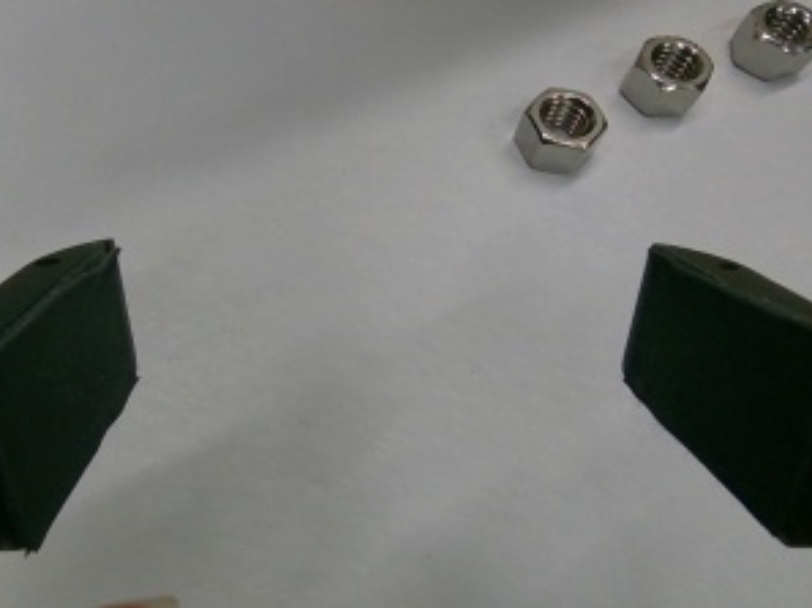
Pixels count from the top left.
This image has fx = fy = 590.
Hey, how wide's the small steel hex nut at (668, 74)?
Something like 0.8 inches.
